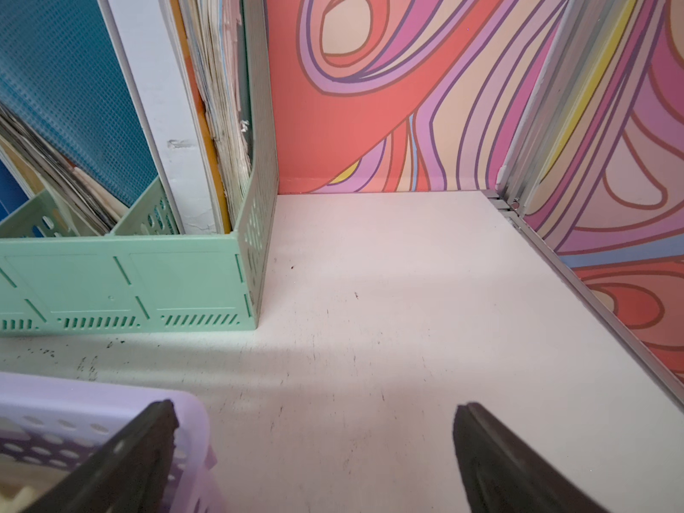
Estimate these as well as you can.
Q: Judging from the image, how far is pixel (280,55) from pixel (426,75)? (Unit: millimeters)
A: 186 mm.
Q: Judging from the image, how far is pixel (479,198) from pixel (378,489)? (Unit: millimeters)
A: 378 mm.
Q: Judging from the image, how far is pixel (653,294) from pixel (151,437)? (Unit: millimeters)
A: 411 mm.
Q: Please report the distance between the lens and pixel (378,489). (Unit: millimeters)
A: 164 mm.
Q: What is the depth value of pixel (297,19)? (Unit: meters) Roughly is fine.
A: 0.33 m.
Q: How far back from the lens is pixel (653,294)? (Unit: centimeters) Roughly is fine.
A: 29 cm.
